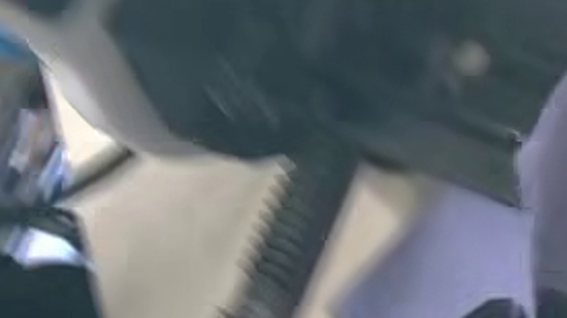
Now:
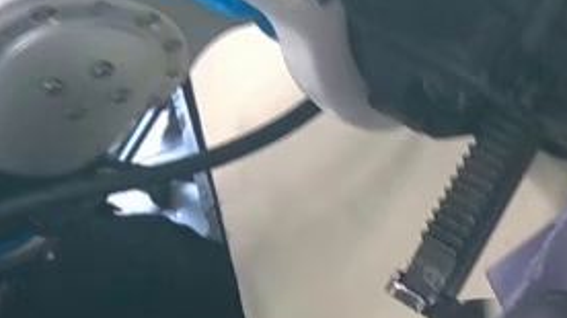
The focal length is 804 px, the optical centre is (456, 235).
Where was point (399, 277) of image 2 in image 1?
[221, 317]
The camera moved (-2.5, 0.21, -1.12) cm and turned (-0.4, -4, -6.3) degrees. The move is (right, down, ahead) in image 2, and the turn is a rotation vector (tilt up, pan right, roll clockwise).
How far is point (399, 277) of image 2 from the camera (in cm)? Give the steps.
In image 1: (221, 317)
Lens distortion: small
Without the rotation = (221, 317) rotated by (0.4, 4, 6.3) degrees = (274, 287)
Parallax in x = 274 - 399 = -125 px
Pixels from centre = 274 - 456 = -182 px
Depth = (focal length * move right - pixels from centre * move ahead) / parallax = (804 * (-2.5) - (-182) * (-1.12)) / (-125) = (-2010 - 203.84) / (-125) = -2213.84 / (-125) = 17.7 cm
